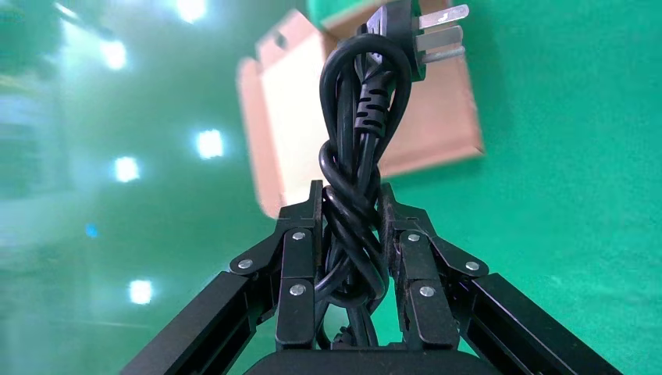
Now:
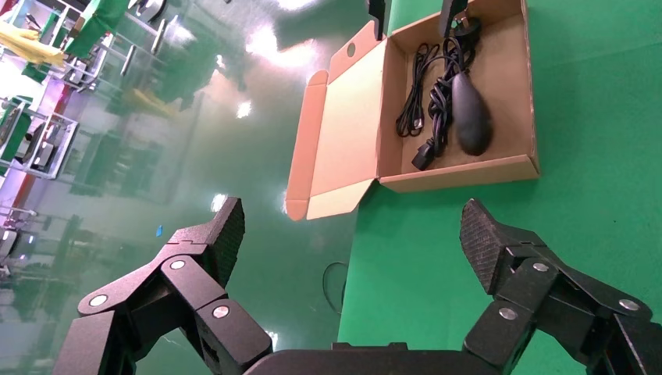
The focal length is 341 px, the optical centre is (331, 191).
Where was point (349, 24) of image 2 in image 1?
out of view
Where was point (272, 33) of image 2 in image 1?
out of view
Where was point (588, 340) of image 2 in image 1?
on the gripper
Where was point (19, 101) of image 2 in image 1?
out of view
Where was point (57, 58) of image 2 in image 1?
out of view
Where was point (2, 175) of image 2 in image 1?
out of view
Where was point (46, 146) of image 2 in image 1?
out of view
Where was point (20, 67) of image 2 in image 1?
out of view
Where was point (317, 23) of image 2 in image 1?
out of view
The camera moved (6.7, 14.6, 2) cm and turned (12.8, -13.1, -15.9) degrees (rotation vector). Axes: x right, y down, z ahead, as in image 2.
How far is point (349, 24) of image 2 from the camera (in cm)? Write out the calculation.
Same point in image 1: out of view, so can't triangulate
Estimated depth ~ 178.9 cm
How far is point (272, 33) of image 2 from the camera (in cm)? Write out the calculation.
Same point in image 1: out of view, so can't triangulate
Estimated depth ~ 224.9 cm
